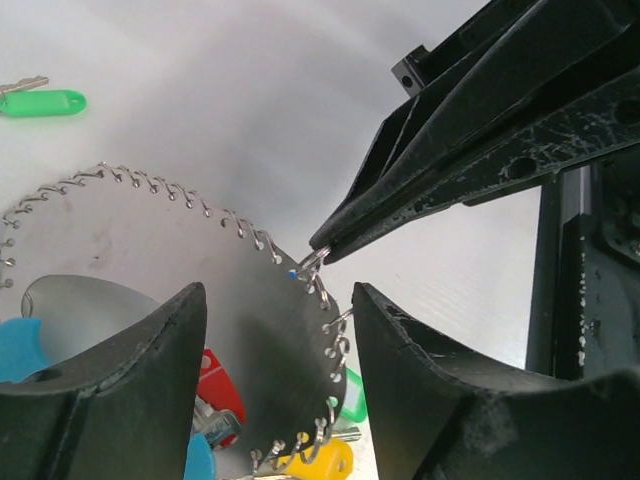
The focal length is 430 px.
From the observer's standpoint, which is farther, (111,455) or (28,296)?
(28,296)

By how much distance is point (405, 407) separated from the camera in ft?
0.294

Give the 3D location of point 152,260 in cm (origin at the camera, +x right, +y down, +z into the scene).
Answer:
(-7.5, 0.9, 18.7)

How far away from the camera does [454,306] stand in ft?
0.954

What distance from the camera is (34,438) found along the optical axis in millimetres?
49

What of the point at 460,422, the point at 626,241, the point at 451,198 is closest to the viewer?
the point at 460,422

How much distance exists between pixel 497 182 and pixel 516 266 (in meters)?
0.199

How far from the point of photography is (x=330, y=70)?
1.225 ft

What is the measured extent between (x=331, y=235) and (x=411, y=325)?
0.074 meters

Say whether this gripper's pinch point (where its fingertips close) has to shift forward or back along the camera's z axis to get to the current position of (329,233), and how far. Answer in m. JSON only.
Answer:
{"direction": "forward", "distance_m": 0.025}

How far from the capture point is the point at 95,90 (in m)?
0.271

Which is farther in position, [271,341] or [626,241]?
[626,241]

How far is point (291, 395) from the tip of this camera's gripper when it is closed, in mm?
49

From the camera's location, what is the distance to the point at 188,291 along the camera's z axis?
0.426ft

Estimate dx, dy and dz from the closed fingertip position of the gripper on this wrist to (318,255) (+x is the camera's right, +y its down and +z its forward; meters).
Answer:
(0.013, -0.012, 0.030)

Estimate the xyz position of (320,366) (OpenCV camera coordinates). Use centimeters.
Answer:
(0.0, 5.0, 17.2)

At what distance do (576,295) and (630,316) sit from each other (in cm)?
4.5

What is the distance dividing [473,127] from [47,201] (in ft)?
0.630

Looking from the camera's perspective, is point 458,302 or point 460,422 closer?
point 460,422

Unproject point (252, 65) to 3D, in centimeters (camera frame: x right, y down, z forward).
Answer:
(-5.4, -13.8, 33.9)

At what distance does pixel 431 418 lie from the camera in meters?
0.074

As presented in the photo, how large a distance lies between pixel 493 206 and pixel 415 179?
0.222 meters

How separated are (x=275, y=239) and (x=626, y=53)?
18.5cm

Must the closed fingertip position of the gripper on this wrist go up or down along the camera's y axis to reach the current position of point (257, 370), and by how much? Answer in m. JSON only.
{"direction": "down", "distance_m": 0.035}

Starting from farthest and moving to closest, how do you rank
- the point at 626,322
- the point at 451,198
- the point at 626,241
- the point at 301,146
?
the point at 626,241 > the point at 626,322 > the point at 301,146 > the point at 451,198

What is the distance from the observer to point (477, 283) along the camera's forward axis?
12.18 inches

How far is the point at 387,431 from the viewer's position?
10.5 cm
